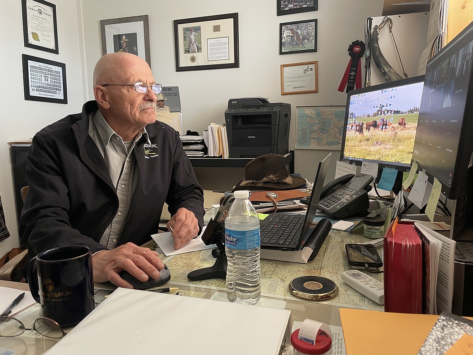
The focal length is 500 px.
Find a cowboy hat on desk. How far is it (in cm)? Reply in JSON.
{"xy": [268, 175], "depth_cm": 206.8}
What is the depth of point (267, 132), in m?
2.56
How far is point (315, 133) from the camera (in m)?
2.89
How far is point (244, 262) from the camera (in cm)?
92.8
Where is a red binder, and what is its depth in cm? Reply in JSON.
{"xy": [403, 268], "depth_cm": 80.9}
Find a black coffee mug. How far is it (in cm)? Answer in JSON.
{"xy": [63, 283], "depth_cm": 79.8}
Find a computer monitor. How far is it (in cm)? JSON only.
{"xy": [383, 123], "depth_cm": 156.5}
